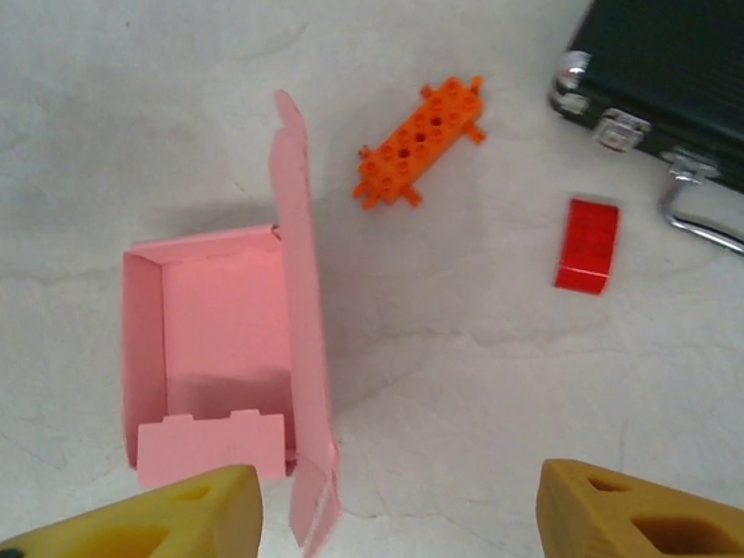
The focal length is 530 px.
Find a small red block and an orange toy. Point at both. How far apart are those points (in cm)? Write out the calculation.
Small red block: at (586, 245), depth: about 34.2 cm
Orange toy: at (420, 141), depth: about 37.1 cm
Offset in the image plane: about 13.1 cm
Depth offset = 37.1 - 34.2 = 2.9 cm
Total distance = sqrt(offset in the image plane^2 + depth offset^2) = sqrt(13.1^2 + 2.9^2) = 13.4 cm
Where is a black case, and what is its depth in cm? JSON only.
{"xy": [717, 78], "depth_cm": 30.1}
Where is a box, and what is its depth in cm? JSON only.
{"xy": [222, 332], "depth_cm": 38.1}
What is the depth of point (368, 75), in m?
0.398
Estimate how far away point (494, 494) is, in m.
0.346
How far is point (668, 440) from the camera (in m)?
0.338
